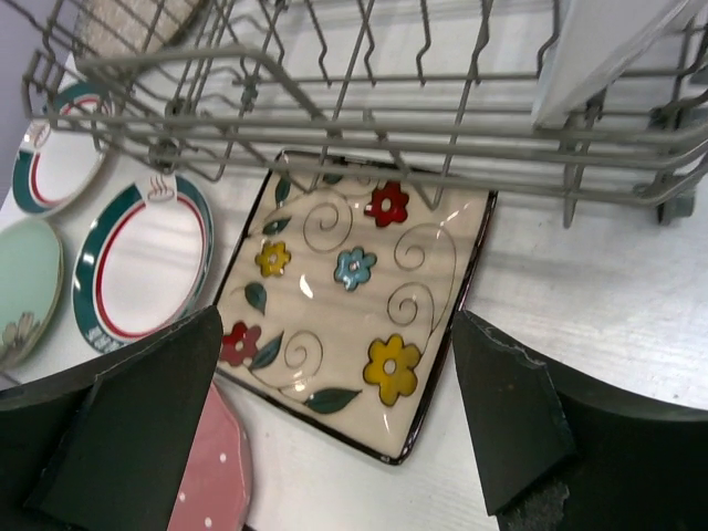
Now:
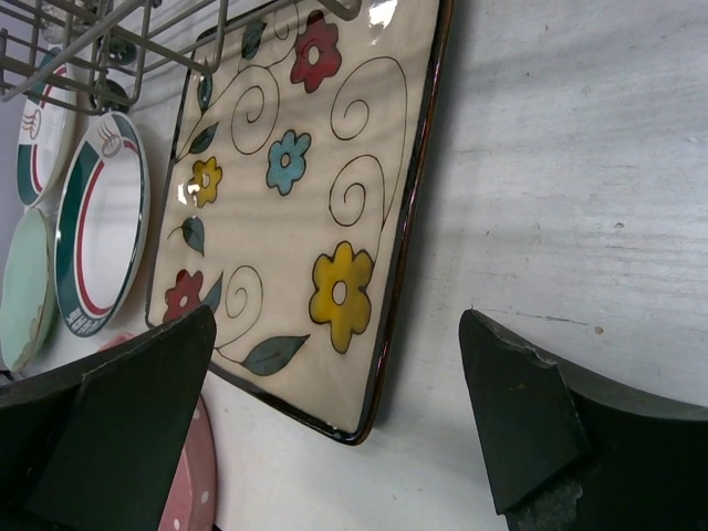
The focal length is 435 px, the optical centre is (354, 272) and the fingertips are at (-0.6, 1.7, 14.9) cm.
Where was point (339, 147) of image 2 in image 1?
[398, 272]
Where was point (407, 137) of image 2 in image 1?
[454, 286]
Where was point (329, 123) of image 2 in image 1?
[392, 253]
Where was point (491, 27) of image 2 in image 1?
[505, 232]
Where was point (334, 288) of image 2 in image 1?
[385, 363]
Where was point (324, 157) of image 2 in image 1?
[386, 275]
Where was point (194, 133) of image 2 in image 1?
[267, 219]
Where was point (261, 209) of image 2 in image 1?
[326, 294]
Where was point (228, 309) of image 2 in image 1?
[287, 360]
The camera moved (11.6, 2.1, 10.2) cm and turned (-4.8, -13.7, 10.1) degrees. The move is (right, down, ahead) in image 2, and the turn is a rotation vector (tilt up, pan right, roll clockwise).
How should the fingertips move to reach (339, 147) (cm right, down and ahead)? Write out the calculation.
Match in image 1: (398, 272)
Lens distortion: small
Without the rotation = (398, 272) rotated by (4.8, 13.7, -10.1) degrees = (504, 217)
Parallax in x = 504 - 339 = 165 px
Pixels from centre = 504 - 354 = 150 px
Depth = (focal length · move right - pixels from centre · move ahead) / parallax = (435 · 11.6 - 150 · 10.2) / 165 = (5046 - 1530) / 165 = 3516 / 165 = 21.3 cm
Right of the camera = (x - centre x) · depth / focal length = (339 - 354) · 21.3 / 435 = -0.7 cm
Down from the camera = (y - centre y) · depth / focal length = (147 - 272) · 21.3 / 435 = -6.1 cm
Offset = (right, down, depth) - fingertips = (-0.7, -6.1, 21.3) - (-0.6, 1.7, 14.9) = (-0.1, -7.8, 6.4) cm
Between the fingers? no
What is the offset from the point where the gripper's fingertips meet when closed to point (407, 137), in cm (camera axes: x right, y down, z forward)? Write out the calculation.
Match in image 1: (454, 286)
Lens distortion: small
Without the rotation = (454, 286) rotated by (4.8, 13.7, -10.1) degrees = (570, 220)
Parallax in x = 570 - 407 = 163 px
Pixels from centre = 570 - 354 = 216 px
Depth = (focal length · move right - pixels from centre · move ahead) / parallax = (435 · 11.6 - 216 · 10.2) / 163 = (5046 - 2203.2) / 163 = 2842.8 / 163 = 17.4 cm
Right of the camera = (x - centre x) · depth / focal length = (407 - 354) · 17.4 / 435 = 2.1 cm
Down from the camera = (y - centre y) · depth / focal length = (137 - 272) · 17.4 / 435 = -5.4 cm
Offset = (right, down, depth) - fingertips = (2.1, -5.4, 17.4) - (-0.6, 1.7, 14.9) = (2.7, -7.1, 2.5) cm
Between the fingers? no
